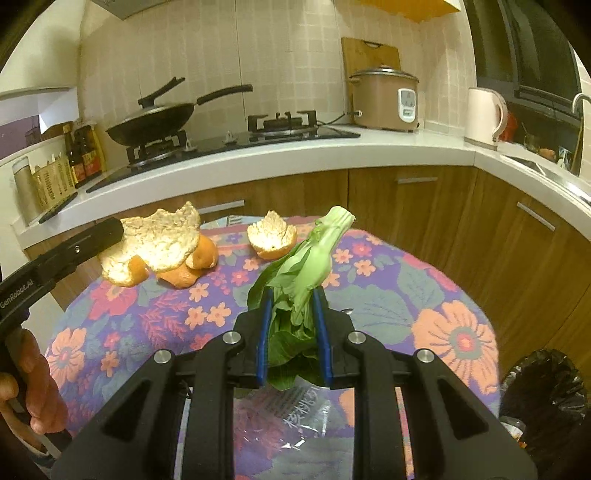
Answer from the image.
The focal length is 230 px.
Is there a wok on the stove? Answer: Yes, a dark wok with a lid is sitting on the stove.
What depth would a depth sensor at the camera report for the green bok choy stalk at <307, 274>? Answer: 4.9 inches
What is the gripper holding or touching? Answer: A green leafy vegetable
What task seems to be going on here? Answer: Someone seems to be using a hand-held gripper to clear food scraps and vegetables from a kitchen table.
